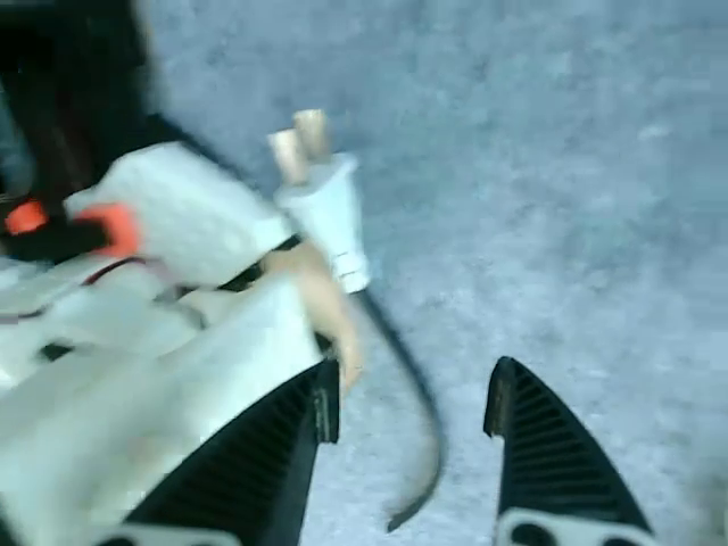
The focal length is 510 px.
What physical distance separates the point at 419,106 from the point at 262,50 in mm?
49

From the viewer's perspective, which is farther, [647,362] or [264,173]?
[264,173]

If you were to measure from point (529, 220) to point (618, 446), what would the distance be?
0.072 meters

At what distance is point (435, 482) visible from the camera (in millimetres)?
187

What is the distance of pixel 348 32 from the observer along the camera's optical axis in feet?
0.429

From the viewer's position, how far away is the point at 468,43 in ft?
0.390

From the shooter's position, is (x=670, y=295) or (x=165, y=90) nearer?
(x=670, y=295)

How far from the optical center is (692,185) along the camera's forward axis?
11.0 cm

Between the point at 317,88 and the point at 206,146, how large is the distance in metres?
0.048

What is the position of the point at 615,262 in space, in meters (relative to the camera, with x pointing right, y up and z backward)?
(0.057, 0.003, -0.124)

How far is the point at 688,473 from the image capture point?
0.141m

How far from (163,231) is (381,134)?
0.079 meters

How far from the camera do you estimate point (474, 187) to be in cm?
13.2

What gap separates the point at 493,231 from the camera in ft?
0.441

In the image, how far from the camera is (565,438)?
0.096 metres

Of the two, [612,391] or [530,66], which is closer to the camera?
[530,66]

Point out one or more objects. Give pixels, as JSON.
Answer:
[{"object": "loose two-prong plug", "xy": [321, 193]}]

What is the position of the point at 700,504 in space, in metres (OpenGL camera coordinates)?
(0.091, -0.065, -0.144)
